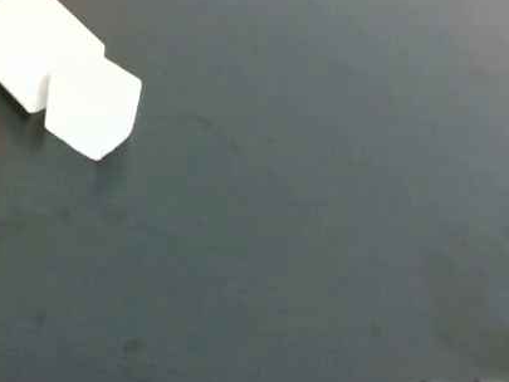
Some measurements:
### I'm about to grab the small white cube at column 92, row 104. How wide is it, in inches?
1.8 in

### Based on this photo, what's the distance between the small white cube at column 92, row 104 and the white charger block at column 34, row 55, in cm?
3.9 cm

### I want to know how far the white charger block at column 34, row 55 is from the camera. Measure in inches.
13.6 in

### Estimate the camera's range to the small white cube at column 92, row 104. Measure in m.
0.332 m

